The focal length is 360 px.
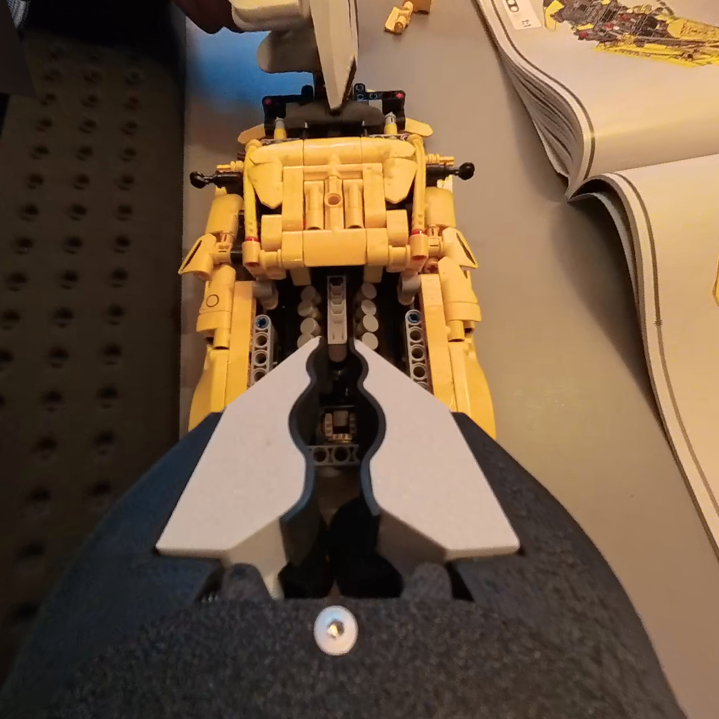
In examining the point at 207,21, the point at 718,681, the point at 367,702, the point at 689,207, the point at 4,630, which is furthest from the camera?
the point at 207,21

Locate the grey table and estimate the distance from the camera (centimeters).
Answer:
[541, 369], 19.5 centimeters

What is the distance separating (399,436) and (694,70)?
29.9 cm

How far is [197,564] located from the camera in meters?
0.058

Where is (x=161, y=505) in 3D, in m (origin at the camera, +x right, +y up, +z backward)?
(-0.039, -0.029, -0.068)

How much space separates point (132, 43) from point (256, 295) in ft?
0.766

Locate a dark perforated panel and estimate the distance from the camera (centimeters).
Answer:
(51, 276), 18.0 centimeters

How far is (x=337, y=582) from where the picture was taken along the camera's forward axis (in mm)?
155

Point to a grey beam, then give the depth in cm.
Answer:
(337, 309), 14.8 cm

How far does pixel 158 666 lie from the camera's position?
0.140 feet

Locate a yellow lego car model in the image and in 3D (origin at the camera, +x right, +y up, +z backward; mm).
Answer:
(331,211), at (-12, 57, -144)

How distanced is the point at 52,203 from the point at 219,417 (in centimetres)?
19.6

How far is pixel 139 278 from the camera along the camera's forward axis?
0.618 ft

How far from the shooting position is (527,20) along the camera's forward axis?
29.0 centimetres

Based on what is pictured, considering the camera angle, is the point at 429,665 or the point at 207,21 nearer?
the point at 429,665

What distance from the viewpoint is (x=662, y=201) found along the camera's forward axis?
19.3 centimetres

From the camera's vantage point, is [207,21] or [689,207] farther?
[207,21]

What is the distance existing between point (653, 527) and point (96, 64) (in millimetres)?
410

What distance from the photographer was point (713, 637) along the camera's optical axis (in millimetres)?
152

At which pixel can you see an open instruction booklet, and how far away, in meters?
(658, 89), 0.226 meters

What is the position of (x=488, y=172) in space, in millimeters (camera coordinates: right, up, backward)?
(80, 117, -242)

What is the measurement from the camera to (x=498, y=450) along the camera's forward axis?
0.276ft
